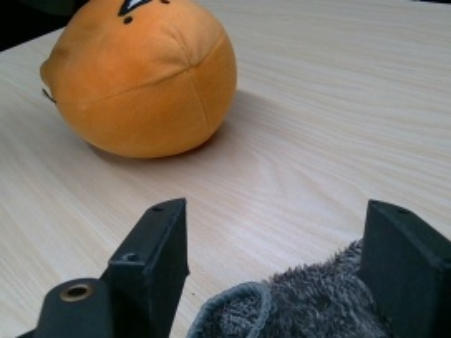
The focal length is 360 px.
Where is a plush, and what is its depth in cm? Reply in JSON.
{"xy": [138, 73], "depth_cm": 21.0}
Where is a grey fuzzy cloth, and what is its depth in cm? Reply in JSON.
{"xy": [290, 337], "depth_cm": 13.5}
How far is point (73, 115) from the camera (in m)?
0.232
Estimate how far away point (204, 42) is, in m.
0.219
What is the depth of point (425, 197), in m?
0.210
